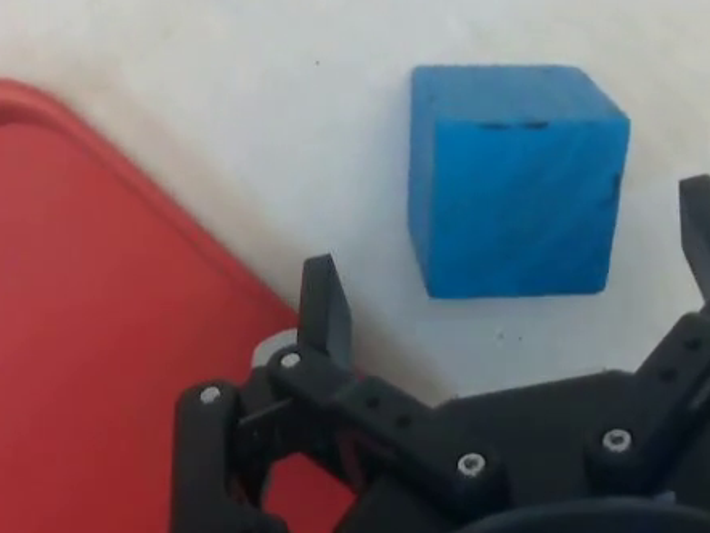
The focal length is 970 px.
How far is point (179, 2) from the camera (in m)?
0.266
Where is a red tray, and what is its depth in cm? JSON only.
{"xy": [40, 301], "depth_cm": 30.8}
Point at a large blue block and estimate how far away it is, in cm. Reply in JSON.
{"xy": [519, 148], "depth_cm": 24.0}
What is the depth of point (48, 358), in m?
0.319
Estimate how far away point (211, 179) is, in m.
0.293
